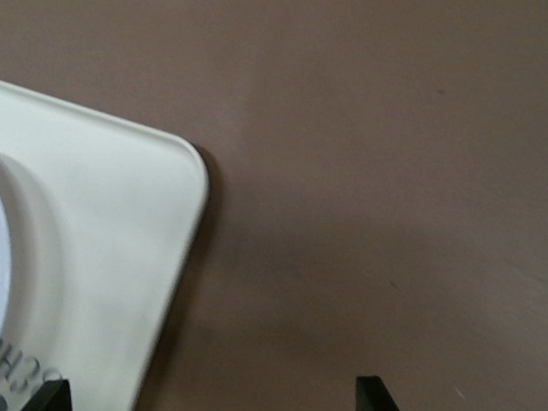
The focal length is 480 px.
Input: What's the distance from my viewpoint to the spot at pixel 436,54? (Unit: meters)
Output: It's 0.273 meters away.
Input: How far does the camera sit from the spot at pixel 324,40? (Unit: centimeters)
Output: It's about 29.5 centimeters away.
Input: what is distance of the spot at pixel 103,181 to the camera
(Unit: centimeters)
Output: About 33.1 centimeters.
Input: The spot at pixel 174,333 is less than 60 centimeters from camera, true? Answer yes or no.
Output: Yes.
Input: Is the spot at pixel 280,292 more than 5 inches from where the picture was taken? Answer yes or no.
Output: Yes.
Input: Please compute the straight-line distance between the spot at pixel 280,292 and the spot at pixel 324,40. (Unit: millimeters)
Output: Looks like 154 millimeters.
